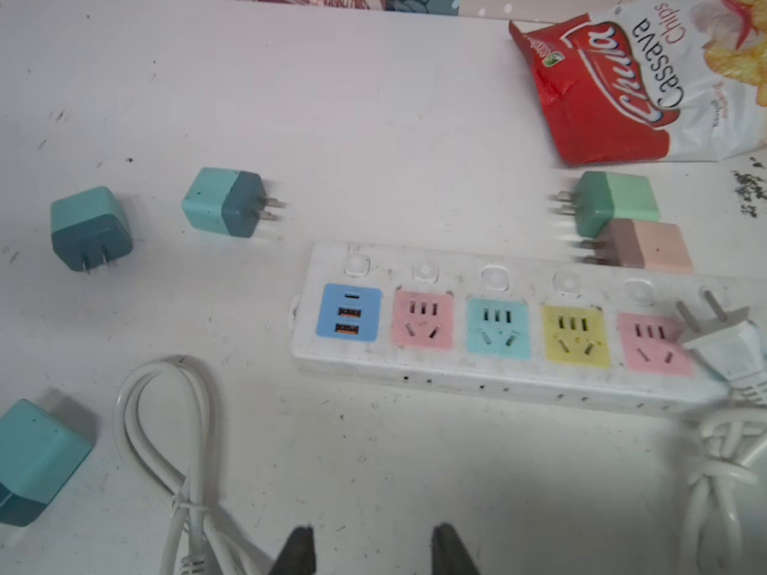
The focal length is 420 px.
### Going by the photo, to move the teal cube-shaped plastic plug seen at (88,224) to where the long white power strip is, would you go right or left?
Right

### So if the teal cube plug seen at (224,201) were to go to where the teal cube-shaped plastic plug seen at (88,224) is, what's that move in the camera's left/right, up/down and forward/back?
Left: 0.088 meters, then down: 0.017 meters, then back: 0.009 meters

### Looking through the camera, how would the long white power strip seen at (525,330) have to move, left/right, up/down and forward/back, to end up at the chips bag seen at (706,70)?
Right: 0.178 meters, then up: 0.187 meters, then forward: 0.095 meters

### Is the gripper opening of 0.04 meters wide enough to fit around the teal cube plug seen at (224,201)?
No

